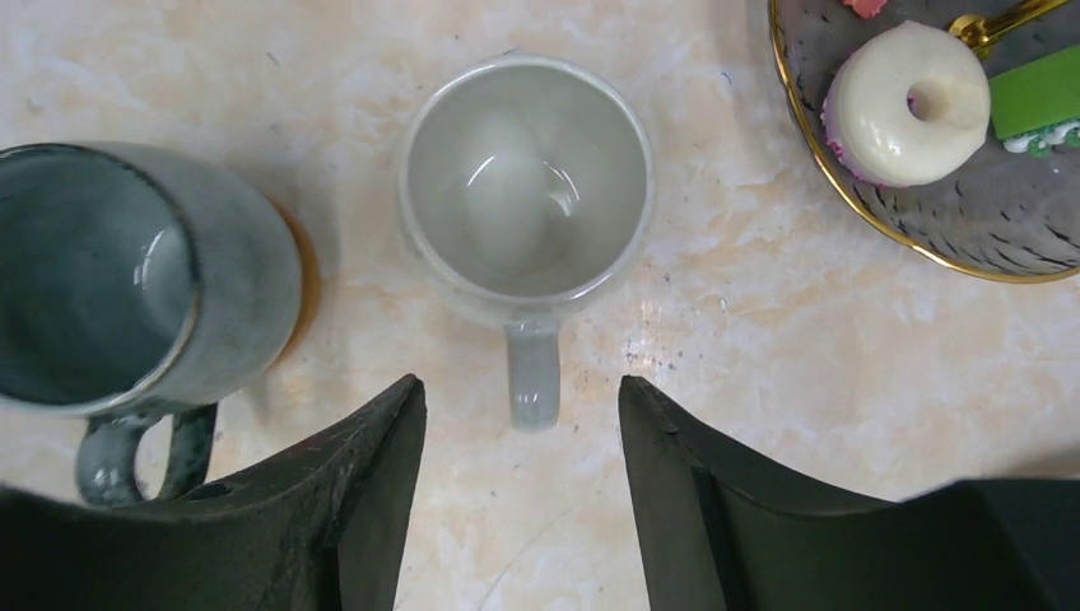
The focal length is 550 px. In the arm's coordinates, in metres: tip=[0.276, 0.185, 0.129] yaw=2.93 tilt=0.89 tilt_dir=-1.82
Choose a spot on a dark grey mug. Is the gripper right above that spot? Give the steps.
Dark grey mug: pixel (126, 273)
Where the gripper would land: (523, 374)
Gap right in the image ≈ -0.166 m
Gap up in the image ≈ 0.037 m
Image right, in the arm's axes = (cos(yaw), sin(yaw)) = (cos(2.93), sin(2.93)) = (-0.978, 0.210)
Image up, in the arm's axes = (-sin(yaw), cos(yaw)) = (-0.210, -0.978)
Move = gap right × image right + gap up × image up = -0.166 × (-0.978, 0.210) + 0.037 × (-0.210, -0.978) = (0.155, -0.071) m
Goal = tip + move = (0.276, 0.185) + (0.155, -0.071) = (0.431, 0.114) m
Length of the move = √(0.155² + (-0.071)²) = 0.170 m
Lined up (within 0.02 m)? 0.170 ≥ 0.02, so no
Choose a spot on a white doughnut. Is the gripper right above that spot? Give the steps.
White doughnut: pixel (906, 103)
Where the gripper would land: (523, 374)
Gap right in the image ≈ 0.166 m
Gap up in the image ≈ 0.111 m
Image right, in the arm's axes = (cos(yaw), sin(yaw)) = (cos(2.93), sin(2.93)) = (-0.978, 0.210)
Image up, in the arm's axes = (-sin(yaw), cos(yaw)) = (-0.210, -0.978)
Move = gap right × image right + gap up × image up = 0.166 × (-0.978, 0.210) + 0.111 × (-0.210, -0.978) = (-0.186, -0.074) m
Goal = tip + move = (0.276, 0.185) + (-0.186, -0.074) = (0.090, 0.111) m
Length of the move = √((-0.186)² + (-0.074)²) = 0.200 m
Lined up (within 0.02 m)? 0.200 ≥ 0.02, so no
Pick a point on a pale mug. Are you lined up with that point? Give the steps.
Pale mug: pixel (525, 178)
Where the gripper would land: (523, 374)
Gap right in the image ≈ 0.002 m
Gap up in the image ≈ 0.084 m
Image right, in the arm's axes = (cos(yaw), sin(yaw)) = (cos(2.93), sin(2.93)) = (-0.978, 0.210)
Image up, in the arm's axes = (-sin(yaw), cos(yaw)) = (-0.210, -0.978)
Move = gap right × image right + gap up × image up = 0.002 × (-0.978, 0.210) + 0.084 × (-0.210, -0.978) = (-0.020, -0.082) m
Goal = tip + move = (0.276, 0.185) + (-0.020, -0.082) = (0.256, 0.103) m
Length of the move = √((-0.020)² + (-0.082)²) = 0.084 m
Lined up (within 0.02 m)? 0.084 ≥ 0.02, so no
